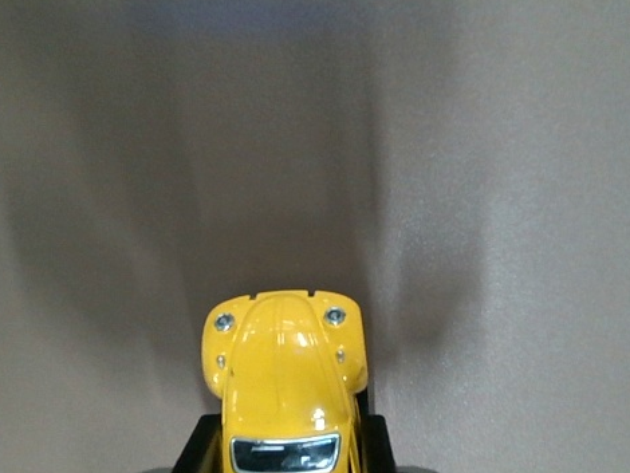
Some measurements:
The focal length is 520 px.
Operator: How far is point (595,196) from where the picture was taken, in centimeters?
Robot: Roughly 14.5 centimeters
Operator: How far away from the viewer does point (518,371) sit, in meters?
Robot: Roughly 0.158 meters
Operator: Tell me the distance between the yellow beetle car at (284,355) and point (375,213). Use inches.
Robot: Roughly 2.0 inches
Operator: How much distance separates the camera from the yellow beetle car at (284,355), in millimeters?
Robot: Roughly 128 millimeters
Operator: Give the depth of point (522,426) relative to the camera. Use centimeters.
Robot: Roughly 16.2 centimeters
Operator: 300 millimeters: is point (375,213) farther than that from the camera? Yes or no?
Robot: No
